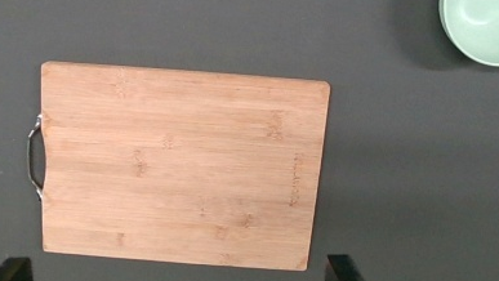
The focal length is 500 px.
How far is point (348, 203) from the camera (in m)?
0.615
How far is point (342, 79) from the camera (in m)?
0.583
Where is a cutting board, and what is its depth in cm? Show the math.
Location: (176, 165)
Edge pixels: (45, 156), (318, 177)
Size in the image = √((318 - 45)² + (177 - 156)²) = 274 px
Physical size ≈ 32.8 cm
Distance from the camera = focal length × physical size / size in the image = 500 × 32.8 / 274 = 59.9 cm
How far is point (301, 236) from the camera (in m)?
0.617
